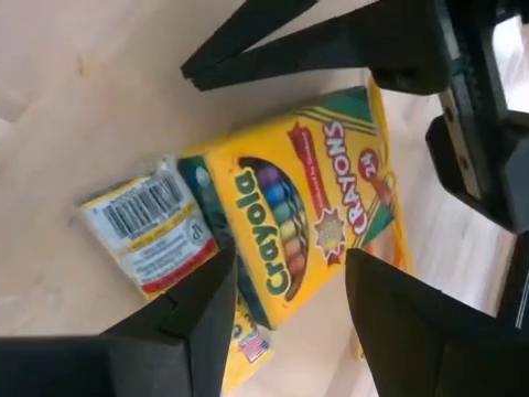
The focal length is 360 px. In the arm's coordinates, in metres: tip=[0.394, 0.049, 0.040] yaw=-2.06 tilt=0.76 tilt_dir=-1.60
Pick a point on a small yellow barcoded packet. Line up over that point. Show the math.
Small yellow barcoded packet: at (149, 234)
Spot straight below the gripper: (249, 250)
Gap right in the image: about -0.030 m
Gap up in the image: about 0.007 m
Image right, in the arm's axes = (cos(yaw), sin(yaw)) = (cos(-2.06), sin(-2.06)) = (-0.470, -0.883)
Image up, in the arm's axes = (-sin(yaw), cos(yaw)) = (0.883, -0.470)
Move = gap right * image right + gap up * image up = -0.030 * (-0.470, -0.883) + 0.007 * (0.883, -0.470) = (0.020, 0.023) m
Target = tip + move = (0.394, 0.049) + (0.020, 0.023) = (0.414, 0.072) m
Length of the move = sqrt(0.020^2 + 0.023^2) = 0.030 m
Lined up already (within 0.02 m)? 0.030 >= 0.02, so no
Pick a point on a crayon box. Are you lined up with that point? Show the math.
Crayon box: at (299, 210)
Spot straight below the gripper: (249, 250)
Gap right in the image: about 0.023 m
Gap up in the image: about 0.014 m
Image right, in the arm's axes = (cos(yaw), sin(yaw)) = (cos(-2.06), sin(-2.06)) = (-0.470, -0.883)
Image up, in the arm's axes = (-sin(yaw), cos(yaw)) = (0.883, -0.470)
Move = gap right * image right + gap up * image up = 0.023 * (-0.470, -0.883) + 0.014 * (0.883, -0.470) = (0.002, -0.027) m
Target = tip + move = (0.394, 0.049) + (0.002, -0.027) = (0.396, 0.022) m
Length of the move = sqrt(0.002^2 + (-0.027)^2) = 0.027 m
Lined up (within 0.02 m)? 0.027 >= 0.02, so no
